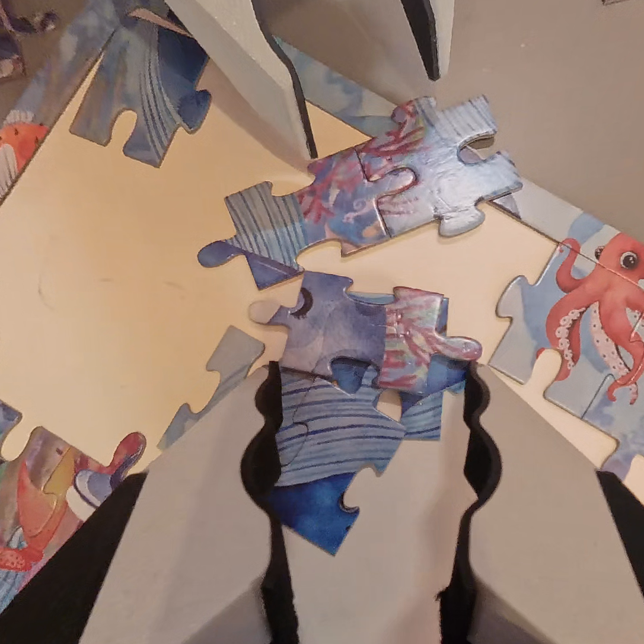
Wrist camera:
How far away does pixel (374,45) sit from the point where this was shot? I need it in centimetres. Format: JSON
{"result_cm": 18.6}

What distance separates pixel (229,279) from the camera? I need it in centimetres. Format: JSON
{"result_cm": 17.0}

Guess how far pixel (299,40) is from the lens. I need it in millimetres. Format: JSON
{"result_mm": 190}

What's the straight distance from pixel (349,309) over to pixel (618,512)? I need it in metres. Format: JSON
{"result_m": 0.105}

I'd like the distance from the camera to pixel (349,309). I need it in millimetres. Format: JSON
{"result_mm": 162}

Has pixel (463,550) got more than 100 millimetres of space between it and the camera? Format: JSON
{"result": false}

